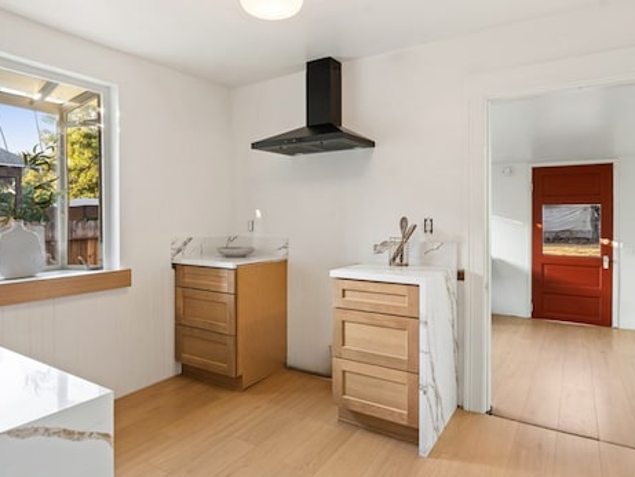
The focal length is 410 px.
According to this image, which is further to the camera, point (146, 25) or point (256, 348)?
point (256, 348)

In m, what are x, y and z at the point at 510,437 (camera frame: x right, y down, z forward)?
(1.07, 1.10, 2.34)

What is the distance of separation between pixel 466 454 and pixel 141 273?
7.71 feet

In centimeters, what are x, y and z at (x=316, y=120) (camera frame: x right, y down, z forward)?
(-1, -84, 292)

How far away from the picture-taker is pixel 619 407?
2.74 meters

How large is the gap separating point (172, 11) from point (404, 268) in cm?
201

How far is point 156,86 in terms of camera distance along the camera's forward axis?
119 inches

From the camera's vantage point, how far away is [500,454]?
7.13 feet

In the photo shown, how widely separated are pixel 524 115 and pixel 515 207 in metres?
2.45

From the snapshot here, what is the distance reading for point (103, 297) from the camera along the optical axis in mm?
2743

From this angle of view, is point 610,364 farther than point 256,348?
Yes

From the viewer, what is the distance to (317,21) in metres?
2.38

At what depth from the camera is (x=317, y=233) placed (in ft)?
10.6

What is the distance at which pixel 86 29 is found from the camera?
245cm

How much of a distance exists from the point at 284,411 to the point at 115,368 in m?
1.18

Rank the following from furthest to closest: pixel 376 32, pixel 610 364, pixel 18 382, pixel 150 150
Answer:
pixel 610 364 → pixel 150 150 → pixel 376 32 → pixel 18 382

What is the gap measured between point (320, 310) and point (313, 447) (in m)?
1.14

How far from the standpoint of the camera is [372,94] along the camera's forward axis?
9.63ft

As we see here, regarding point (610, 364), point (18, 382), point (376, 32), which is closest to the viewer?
point (18, 382)

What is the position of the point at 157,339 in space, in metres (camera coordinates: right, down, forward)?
(-1.20, 0.75, 3.11)

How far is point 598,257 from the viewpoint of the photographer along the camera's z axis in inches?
209

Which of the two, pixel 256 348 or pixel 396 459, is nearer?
pixel 396 459

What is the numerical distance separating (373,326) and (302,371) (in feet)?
4.10
